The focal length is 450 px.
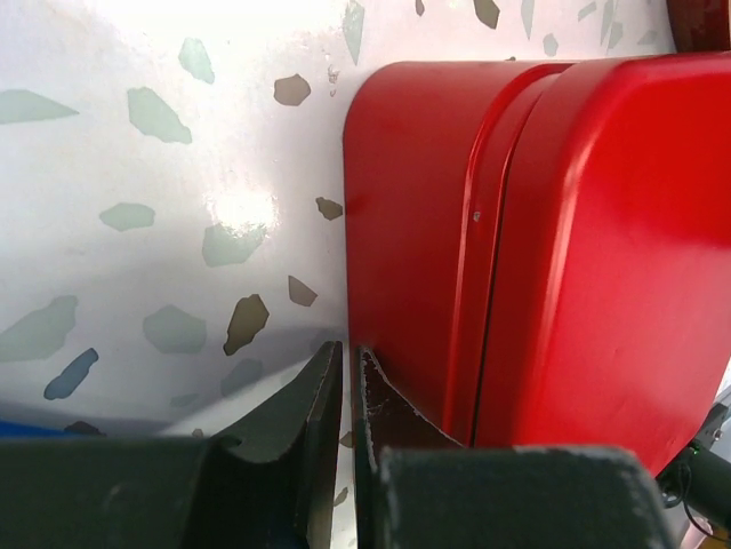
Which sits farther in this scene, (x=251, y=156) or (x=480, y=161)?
(x=251, y=156)

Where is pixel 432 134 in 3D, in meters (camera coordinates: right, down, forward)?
(0.013, -0.032, 0.100)

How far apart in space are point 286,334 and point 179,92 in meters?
0.08

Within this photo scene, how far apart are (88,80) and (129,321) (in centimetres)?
5.8

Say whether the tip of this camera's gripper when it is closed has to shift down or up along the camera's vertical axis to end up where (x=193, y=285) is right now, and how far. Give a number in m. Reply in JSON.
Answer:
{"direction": "up", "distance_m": 0.022}

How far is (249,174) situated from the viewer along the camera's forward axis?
12.0cm

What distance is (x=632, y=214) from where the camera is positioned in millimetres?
95

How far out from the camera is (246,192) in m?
0.12

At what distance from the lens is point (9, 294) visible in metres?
0.10

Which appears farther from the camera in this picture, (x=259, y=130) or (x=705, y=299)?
(x=705, y=299)

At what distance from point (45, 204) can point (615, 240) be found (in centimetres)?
12.4

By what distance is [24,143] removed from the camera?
3.59 inches

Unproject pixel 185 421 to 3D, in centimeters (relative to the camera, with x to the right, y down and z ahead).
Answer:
(-5.8, 4.4, 13.7)

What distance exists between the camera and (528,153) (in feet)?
0.27

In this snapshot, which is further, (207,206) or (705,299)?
(705,299)

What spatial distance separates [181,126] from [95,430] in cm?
8.6

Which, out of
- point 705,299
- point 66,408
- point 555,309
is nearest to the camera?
point 555,309

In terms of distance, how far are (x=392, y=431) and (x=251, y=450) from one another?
2.4 centimetres

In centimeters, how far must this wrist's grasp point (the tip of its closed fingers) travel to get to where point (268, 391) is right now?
3.1

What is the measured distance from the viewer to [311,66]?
118 millimetres

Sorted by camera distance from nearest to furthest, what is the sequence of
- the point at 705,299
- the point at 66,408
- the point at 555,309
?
the point at 555,309 < the point at 66,408 < the point at 705,299

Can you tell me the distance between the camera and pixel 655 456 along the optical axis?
7.63 inches

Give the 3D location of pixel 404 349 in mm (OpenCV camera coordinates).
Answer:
(9, 20, 128)

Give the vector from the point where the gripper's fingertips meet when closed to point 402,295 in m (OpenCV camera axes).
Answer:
(0.016, -0.020, -0.025)

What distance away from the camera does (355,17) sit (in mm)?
119

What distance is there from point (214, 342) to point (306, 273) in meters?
0.04

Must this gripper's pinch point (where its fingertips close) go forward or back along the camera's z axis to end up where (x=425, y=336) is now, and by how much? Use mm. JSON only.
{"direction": "back", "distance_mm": 31}
